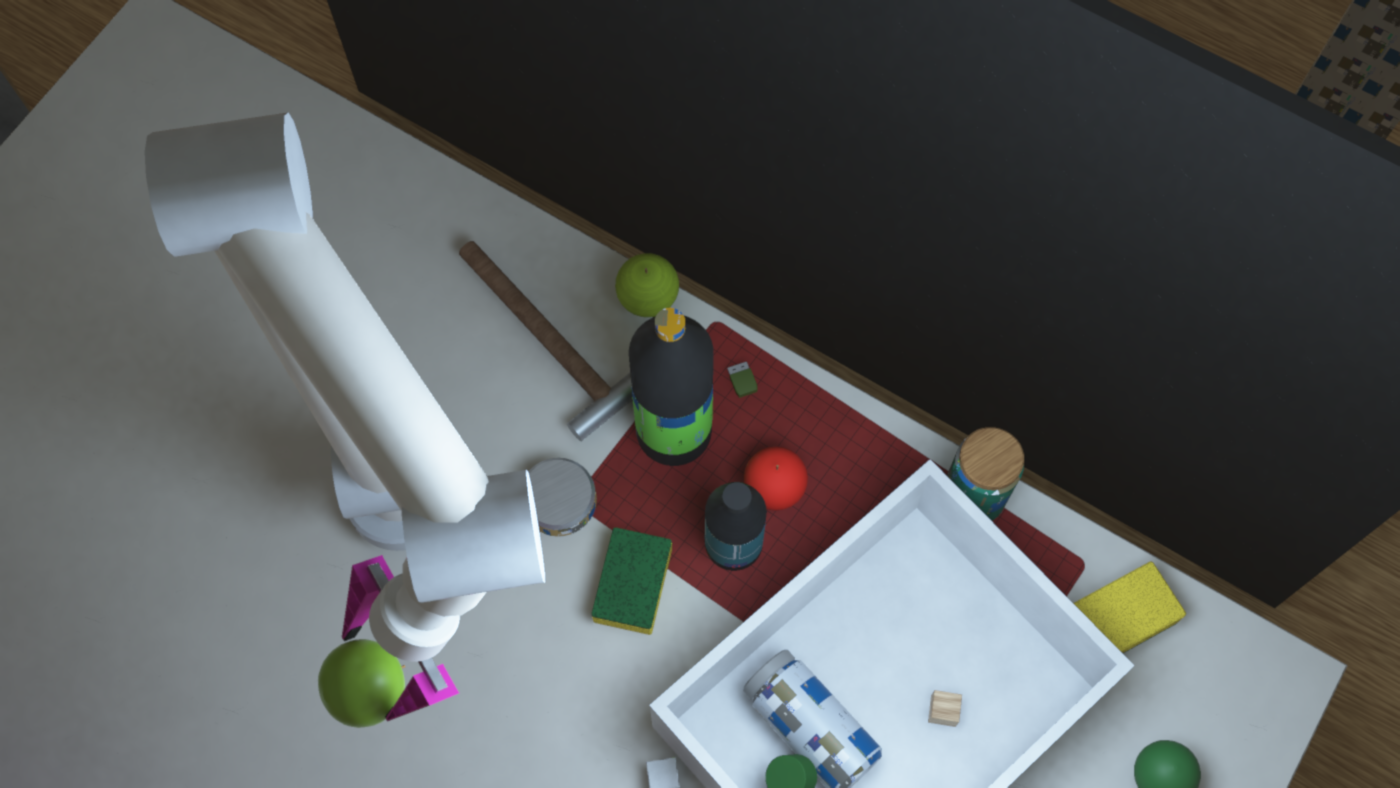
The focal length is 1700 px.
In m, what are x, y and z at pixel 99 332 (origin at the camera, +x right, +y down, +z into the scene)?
(-0.712, -0.073, 2.020)

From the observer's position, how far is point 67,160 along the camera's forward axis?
2.105 meters

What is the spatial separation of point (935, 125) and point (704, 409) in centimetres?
44.4

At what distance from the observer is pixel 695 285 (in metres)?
2.770

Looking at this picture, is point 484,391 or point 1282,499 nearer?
point 484,391

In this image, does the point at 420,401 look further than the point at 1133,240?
No

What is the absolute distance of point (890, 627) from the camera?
1.888m

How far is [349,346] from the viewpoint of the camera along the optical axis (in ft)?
4.088

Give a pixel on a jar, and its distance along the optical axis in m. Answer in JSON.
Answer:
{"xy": [812, 721], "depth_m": 1.779}

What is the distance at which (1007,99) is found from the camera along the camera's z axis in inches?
72.76

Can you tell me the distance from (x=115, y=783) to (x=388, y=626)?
612 millimetres

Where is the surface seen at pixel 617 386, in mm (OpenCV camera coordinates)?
(-95, -9, 1969)

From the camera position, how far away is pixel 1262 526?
2.367m

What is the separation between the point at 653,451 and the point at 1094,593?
0.512 m

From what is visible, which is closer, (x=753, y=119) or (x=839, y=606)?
(x=839, y=606)

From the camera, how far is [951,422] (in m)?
2.669

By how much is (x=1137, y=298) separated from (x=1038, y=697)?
19.94 inches

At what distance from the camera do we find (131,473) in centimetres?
195.6
